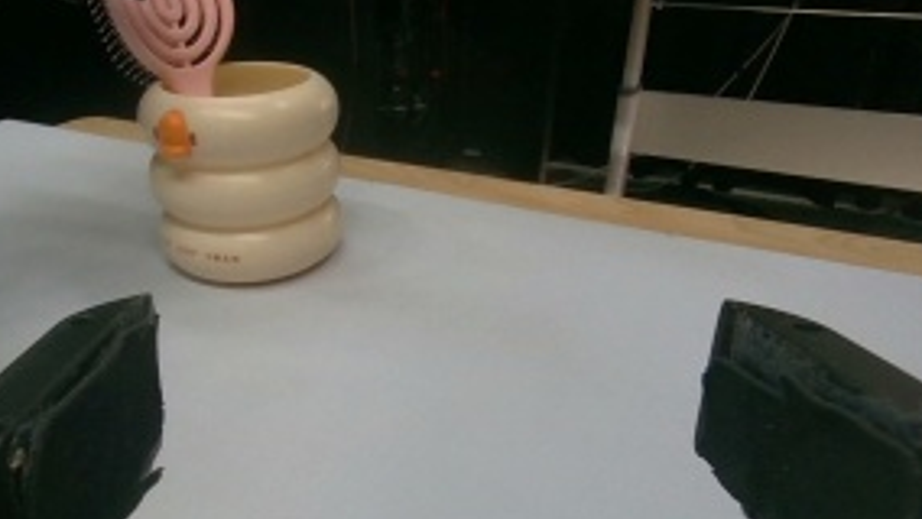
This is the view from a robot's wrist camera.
(1) To centre the pink hairbrush in the photo, should the camera be panned left or right?
A. left B. right
Solution: A
(2) If the pink hairbrush were pushed a little toward the left edge of the frame, would it get farther from the centre?
A. no B. yes
Solution: B
